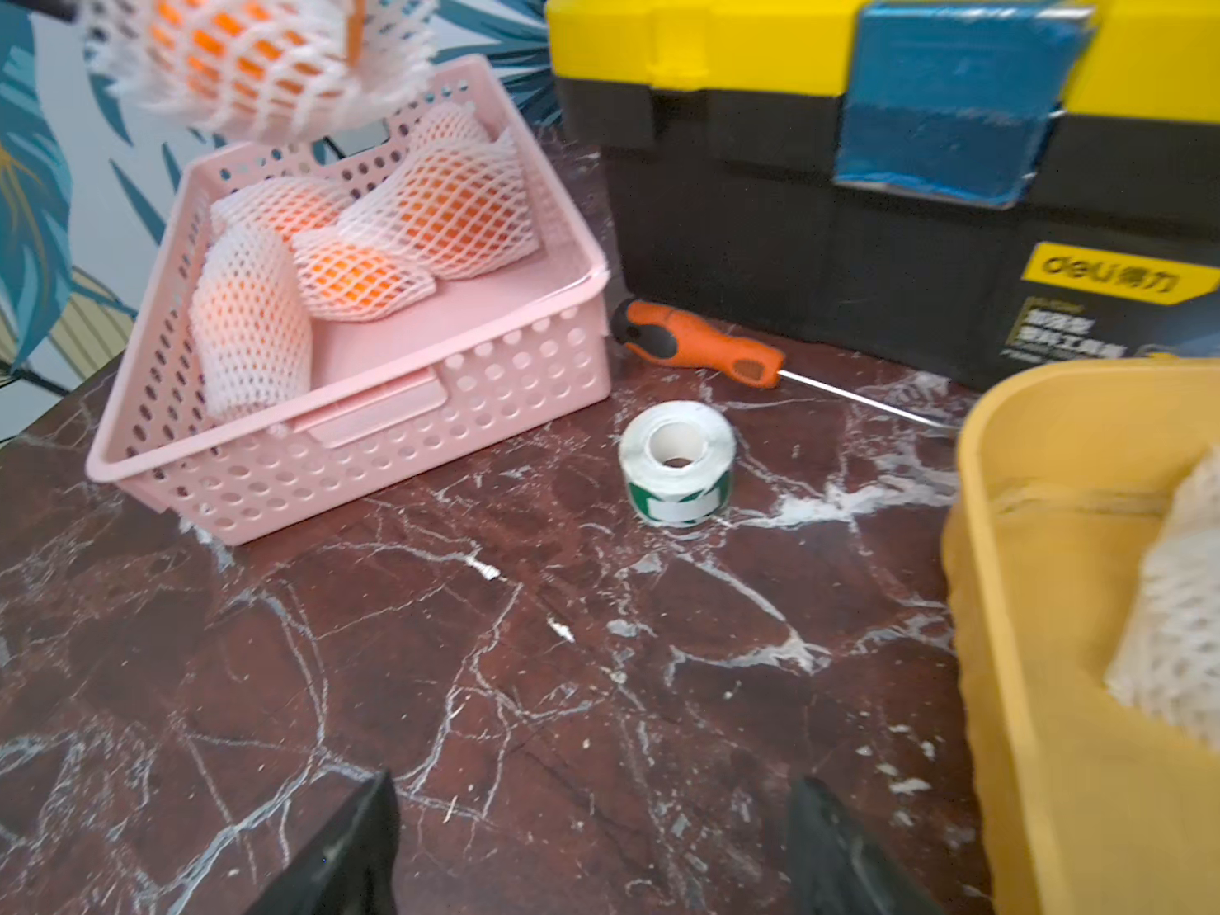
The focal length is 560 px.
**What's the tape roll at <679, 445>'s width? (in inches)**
roughly 2 in

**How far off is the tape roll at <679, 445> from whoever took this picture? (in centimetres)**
Close to 27 cm.

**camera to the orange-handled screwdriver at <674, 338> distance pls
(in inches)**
Roughly 12 in.

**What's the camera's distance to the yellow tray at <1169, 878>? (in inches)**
The yellow tray at <1169, 878> sits about 7 in away.

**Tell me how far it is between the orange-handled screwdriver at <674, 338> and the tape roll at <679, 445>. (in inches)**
I get 3 in.

